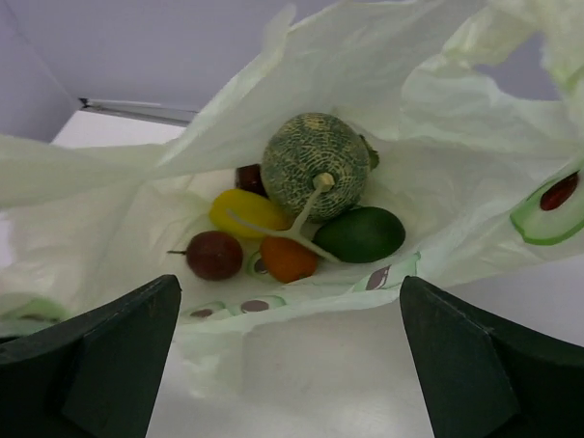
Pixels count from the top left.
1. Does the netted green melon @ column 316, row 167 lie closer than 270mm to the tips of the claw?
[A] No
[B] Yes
B
